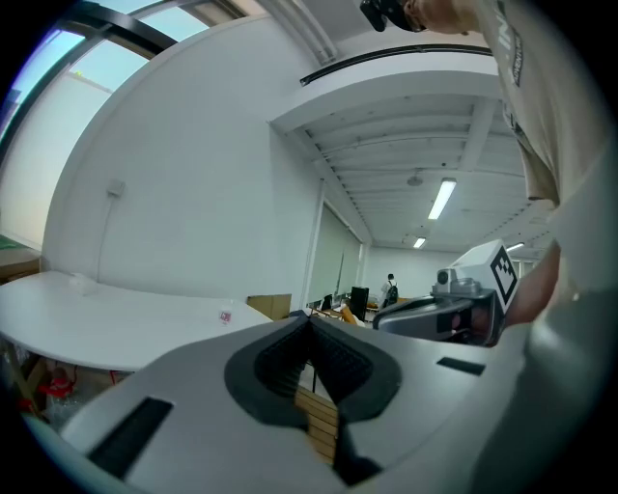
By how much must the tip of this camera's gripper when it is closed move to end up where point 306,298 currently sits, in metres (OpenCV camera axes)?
(-0.035, 0.634, 1.728)

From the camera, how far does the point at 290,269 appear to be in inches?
62.87

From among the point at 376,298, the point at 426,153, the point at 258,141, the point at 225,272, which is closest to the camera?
the point at 225,272

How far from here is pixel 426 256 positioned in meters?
3.71

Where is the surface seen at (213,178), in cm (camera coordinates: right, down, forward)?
(-65.3, -47.2, 84.9)

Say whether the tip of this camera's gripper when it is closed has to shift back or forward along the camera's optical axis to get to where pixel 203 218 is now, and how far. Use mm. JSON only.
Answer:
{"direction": "forward", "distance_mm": 715}

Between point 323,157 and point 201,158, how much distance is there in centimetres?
144.6

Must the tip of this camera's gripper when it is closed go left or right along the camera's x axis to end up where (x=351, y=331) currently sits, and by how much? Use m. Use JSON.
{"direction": "right", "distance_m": 0.019}

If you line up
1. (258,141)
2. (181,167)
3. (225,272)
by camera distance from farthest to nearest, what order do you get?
(258,141)
(225,272)
(181,167)

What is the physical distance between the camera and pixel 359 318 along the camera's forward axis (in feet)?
10.44

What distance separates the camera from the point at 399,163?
1586 millimetres

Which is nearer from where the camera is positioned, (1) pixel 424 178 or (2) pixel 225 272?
(2) pixel 225 272

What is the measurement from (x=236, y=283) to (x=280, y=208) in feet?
2.66

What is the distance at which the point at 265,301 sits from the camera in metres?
1.29

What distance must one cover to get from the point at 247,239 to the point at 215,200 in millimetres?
392

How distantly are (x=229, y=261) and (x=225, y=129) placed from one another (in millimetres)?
1015

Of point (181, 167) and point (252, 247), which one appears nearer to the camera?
point (181, 167)

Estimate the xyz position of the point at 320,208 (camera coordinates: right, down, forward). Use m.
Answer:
(0.161, -0.525, 2.001)

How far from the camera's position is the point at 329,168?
6.517 feet

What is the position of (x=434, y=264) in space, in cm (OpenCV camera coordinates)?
(375.4, 56.1, 355.8)

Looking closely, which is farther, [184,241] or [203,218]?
[203,218]

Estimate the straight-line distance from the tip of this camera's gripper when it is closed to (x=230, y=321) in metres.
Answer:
0.67

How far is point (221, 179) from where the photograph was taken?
89.7 cm

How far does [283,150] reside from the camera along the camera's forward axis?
1.37 meters

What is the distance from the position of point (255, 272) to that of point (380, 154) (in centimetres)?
198.1

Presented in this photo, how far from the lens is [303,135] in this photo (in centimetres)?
144.8

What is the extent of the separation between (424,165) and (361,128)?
970mm
